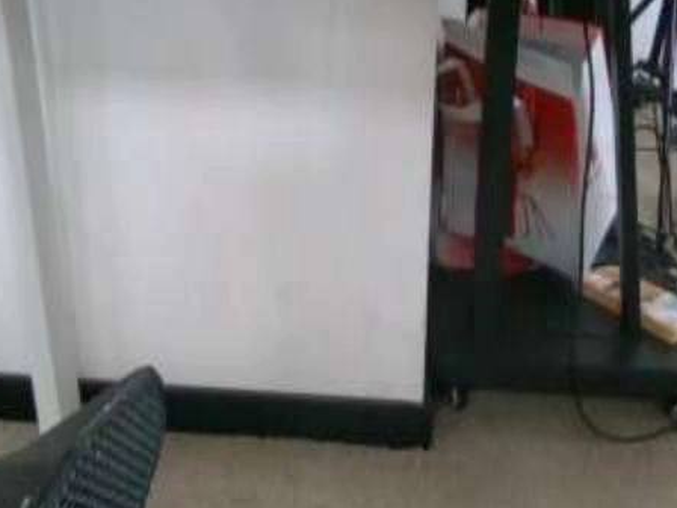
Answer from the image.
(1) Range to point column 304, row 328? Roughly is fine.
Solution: 93 centimetres
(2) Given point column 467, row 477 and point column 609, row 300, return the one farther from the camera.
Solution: Point column 609, row 300
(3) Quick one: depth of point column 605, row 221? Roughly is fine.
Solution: 104 centimetres
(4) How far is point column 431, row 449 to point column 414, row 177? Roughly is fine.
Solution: 27 centimetres
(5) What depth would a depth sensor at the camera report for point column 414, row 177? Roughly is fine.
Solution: 86 centimetres
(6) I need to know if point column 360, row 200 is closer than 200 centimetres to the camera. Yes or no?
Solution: Yes
